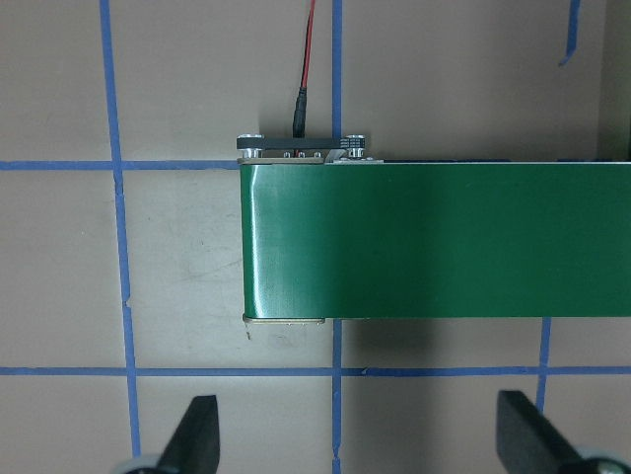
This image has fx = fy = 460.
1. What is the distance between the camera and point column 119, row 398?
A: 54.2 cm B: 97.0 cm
A
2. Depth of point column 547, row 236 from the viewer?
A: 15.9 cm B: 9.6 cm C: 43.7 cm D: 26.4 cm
C
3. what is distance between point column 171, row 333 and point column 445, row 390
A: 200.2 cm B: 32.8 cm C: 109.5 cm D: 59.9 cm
B
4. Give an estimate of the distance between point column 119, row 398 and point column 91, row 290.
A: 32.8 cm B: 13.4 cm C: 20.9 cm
B
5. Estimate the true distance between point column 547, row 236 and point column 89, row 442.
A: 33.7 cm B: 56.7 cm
B
